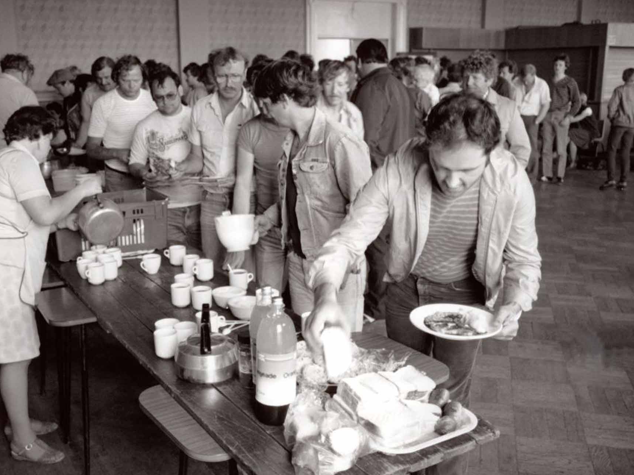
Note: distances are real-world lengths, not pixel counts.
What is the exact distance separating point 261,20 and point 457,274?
28.1ft

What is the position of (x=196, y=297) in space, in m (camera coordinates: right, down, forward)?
(-0.43, 0.21, 2.42)

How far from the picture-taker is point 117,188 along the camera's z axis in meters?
4.52

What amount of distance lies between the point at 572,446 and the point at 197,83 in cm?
488

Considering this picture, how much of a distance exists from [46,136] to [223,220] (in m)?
0.82

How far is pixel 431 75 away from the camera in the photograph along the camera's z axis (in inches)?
240

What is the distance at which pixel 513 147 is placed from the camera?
4034 millimetres

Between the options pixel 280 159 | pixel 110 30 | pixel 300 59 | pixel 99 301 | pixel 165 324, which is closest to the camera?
pixel 165 324

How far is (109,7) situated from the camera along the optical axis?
885 centimetres

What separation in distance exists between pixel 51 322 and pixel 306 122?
1272 mm

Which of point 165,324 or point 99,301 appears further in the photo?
point 99,301

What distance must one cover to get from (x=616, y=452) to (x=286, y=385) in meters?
1.89

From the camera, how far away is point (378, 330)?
4204mm

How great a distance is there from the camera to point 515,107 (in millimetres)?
4162

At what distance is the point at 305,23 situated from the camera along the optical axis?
10.5 metres

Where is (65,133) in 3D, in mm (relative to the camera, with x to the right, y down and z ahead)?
(-2430, -1009, 6558)

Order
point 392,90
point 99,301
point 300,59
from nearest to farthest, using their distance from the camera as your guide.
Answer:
point 99,301 < point 392,90 < point 300,59

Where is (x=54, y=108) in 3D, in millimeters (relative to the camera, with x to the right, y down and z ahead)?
(-2836, -1392, 7316)

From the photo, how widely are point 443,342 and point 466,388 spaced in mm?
201

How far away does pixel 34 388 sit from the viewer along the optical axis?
3.57 metres

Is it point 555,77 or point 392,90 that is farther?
point 555,77

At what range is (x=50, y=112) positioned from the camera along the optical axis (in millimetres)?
2858

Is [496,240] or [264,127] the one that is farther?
[264,127]
